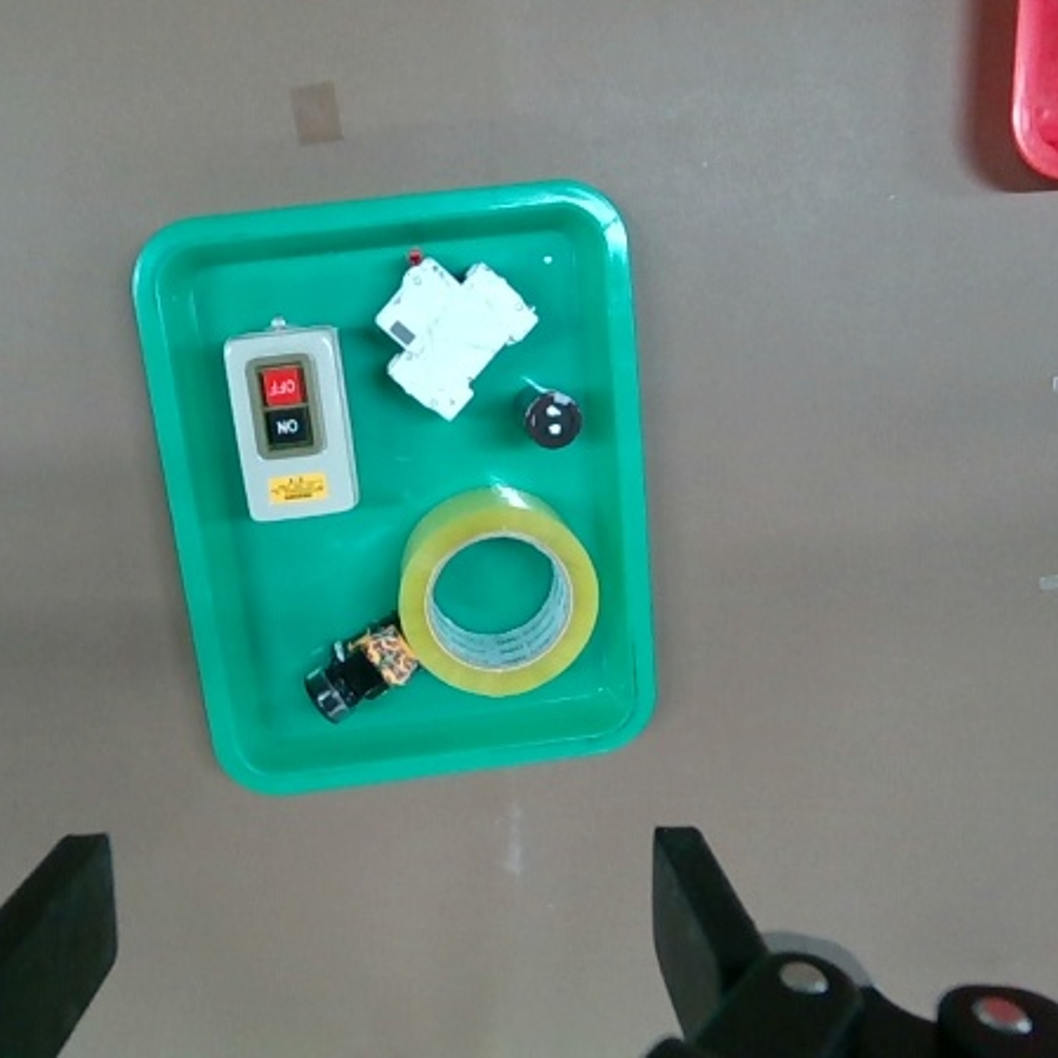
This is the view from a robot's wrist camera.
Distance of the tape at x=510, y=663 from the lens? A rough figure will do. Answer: 52 centimetres
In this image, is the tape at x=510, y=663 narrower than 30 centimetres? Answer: Yes
